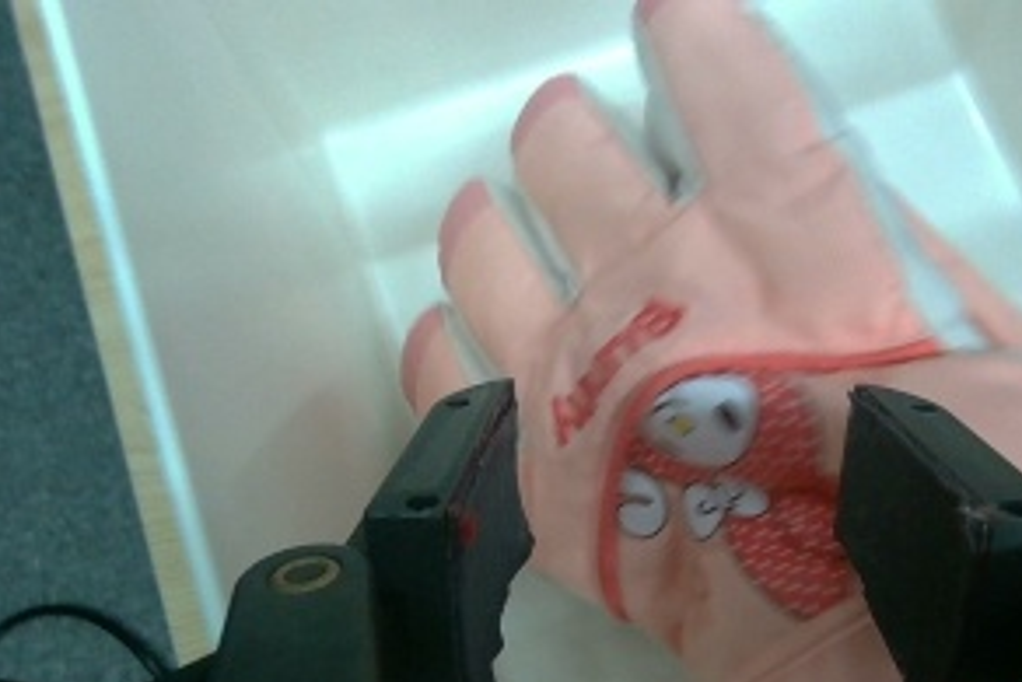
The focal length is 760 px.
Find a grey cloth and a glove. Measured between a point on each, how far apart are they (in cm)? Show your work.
Grey cloth: at (1, 498), depth ≈ 91.0 cm
Glove: at (701, 278), depth ≈ 12.4 cm
Offset in the image plane ≈ 76.2 cm
Depth offset = 91.0 − 12.4 = 78.6 cm
Straight-line distance = √(offset in the image plane² + depth offset²) = √(76.2² + 78.6²) = 109.5 cm
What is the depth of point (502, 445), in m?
0.09
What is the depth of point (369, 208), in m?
0.23
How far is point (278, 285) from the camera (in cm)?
15.8
